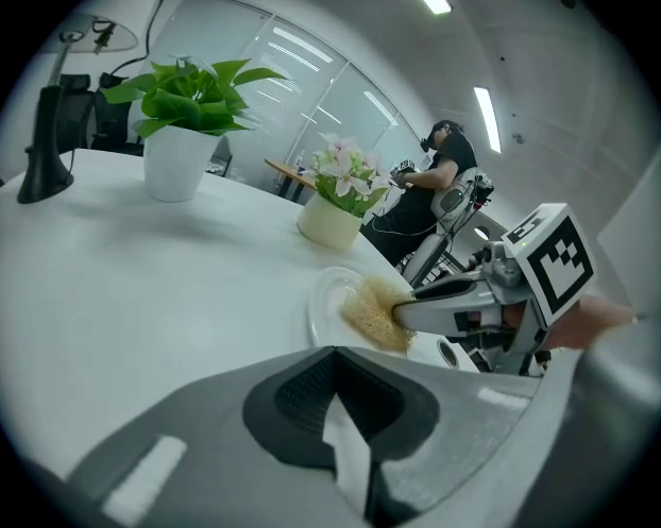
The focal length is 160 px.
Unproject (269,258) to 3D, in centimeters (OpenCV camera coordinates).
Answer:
(-7.3, -0.6, 18.5)

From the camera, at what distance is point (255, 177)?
5.868 feet

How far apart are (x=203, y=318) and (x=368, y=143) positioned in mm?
2815

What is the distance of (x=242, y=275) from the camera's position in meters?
0.14

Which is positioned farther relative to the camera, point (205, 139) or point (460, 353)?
point (460, 353)

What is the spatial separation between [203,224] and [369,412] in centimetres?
23.9

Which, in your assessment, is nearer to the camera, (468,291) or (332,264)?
(468,291)

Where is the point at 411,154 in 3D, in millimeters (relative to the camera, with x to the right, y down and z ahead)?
(1502, -2041, 2453)

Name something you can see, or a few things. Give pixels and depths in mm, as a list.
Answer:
- scrubber [371, 316]: 157 mm

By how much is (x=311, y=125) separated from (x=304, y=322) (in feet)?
7.75

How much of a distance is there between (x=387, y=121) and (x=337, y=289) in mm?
2942

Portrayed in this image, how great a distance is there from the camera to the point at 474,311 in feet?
0.33

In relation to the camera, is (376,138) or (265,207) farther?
(376,138)

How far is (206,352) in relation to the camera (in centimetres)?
7.7

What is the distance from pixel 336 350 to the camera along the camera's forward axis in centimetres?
9.8

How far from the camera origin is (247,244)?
0.18 meters

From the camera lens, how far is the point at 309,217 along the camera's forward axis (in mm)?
278

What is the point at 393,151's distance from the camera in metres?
2.31
